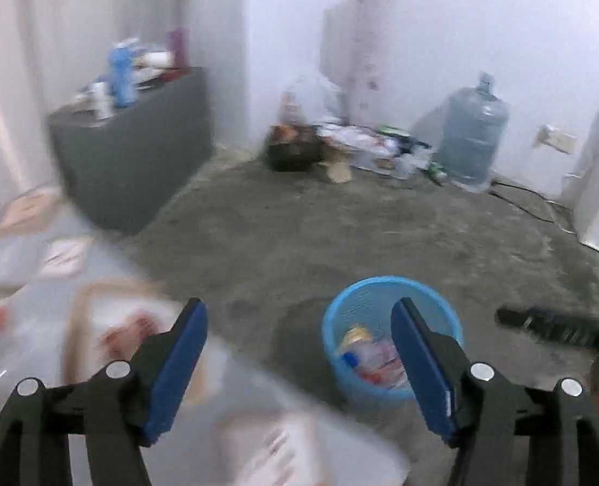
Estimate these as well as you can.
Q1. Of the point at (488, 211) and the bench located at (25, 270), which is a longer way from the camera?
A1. point at (488, 211)

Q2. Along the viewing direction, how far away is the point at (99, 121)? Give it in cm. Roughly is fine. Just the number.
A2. 74

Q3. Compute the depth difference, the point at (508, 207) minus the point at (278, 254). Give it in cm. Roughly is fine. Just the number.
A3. 24

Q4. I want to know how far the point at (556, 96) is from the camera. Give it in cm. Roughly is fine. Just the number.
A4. 100

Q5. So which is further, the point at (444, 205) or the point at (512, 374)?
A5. point at (444, 205)

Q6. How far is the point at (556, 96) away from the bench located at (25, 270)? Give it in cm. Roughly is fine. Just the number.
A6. 171

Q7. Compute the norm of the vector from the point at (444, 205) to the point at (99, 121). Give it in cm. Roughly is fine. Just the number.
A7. 118

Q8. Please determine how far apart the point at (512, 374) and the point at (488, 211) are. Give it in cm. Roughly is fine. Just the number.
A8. 69

